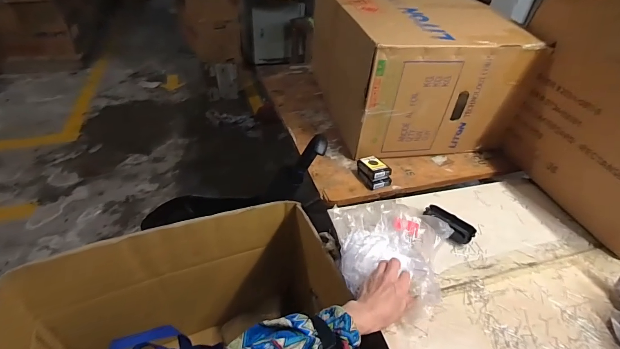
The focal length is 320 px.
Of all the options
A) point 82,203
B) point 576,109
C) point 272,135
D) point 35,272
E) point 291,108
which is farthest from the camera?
point 272,135

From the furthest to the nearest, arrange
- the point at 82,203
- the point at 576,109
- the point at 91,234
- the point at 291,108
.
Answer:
the point at 82,203 → the point at 91,234 → the point at 291,108 → the point at 576,109

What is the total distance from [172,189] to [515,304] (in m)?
1.514

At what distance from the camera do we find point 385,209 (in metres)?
0.664

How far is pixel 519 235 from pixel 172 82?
2.469 metres

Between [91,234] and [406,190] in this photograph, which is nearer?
[406,190]

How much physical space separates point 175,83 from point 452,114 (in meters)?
2.265

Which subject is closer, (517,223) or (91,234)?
(517,223)

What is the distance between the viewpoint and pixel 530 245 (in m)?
0.694

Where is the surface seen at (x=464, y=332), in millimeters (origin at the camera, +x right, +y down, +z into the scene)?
(257, 263, 531)

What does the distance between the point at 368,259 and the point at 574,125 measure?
1.928 feet

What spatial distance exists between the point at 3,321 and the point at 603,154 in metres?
1.185

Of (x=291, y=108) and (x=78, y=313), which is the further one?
(x=291, y=108)

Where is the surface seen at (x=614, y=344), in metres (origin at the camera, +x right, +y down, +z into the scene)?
(0.507, 0.283, 0.527)

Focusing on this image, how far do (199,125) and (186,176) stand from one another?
24.96 inches

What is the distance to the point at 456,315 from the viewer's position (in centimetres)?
55.4

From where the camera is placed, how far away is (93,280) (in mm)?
662

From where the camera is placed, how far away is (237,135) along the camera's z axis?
2.106 metres

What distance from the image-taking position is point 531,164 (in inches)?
33.13

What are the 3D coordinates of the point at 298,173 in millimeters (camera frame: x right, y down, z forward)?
(-27, -3, 769)

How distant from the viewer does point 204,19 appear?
7.084 ft

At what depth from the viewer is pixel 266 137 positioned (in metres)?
2.168

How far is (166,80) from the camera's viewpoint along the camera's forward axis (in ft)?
8.041
